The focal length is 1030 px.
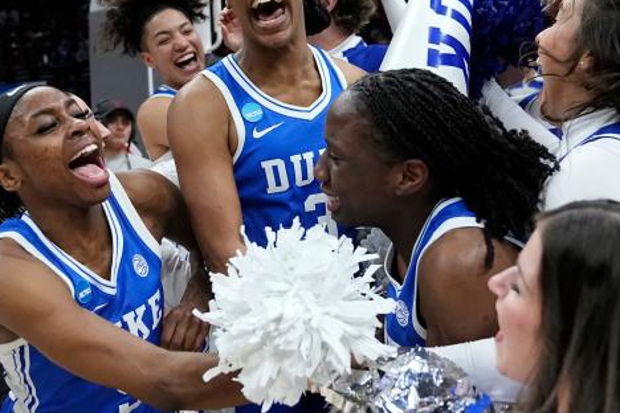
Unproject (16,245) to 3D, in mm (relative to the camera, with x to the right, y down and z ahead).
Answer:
(-610, 81, 2133)

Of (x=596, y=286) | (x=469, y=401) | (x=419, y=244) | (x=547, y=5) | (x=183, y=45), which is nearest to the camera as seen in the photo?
(x=596, y=286)

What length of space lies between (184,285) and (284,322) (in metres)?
1.09

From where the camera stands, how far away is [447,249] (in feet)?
5.72

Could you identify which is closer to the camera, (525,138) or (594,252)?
(594,252)

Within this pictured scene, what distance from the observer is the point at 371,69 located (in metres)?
3.32

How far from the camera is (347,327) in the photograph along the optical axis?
1.58m

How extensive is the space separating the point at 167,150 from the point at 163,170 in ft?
3.64

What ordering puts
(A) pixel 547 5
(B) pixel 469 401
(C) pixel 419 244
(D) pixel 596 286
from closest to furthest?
(D) pixel 596 286 → (B) pixel 469 401 → (C) pixel 419 244 → (A) pixel 547 5

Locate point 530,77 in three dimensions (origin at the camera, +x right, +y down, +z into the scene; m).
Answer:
(0.60, -0.35, 2.82)

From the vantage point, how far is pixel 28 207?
226cm

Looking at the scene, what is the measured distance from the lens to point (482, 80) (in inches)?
103

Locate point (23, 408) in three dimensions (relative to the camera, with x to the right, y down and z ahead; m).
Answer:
(-0.63, 0.45, 2.29)

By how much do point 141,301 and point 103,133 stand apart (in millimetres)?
392

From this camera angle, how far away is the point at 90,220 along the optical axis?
7.44 ft

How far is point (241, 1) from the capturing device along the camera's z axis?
254 cm

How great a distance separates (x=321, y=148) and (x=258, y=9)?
1.25 feet

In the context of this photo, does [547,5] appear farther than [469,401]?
Yes

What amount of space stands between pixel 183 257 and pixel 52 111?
0.57 meters

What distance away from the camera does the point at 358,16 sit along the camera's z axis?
3565 millimetres

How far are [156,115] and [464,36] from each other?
180 cm

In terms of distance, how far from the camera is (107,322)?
204 cm

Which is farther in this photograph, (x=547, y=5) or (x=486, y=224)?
(x=547, y=5)
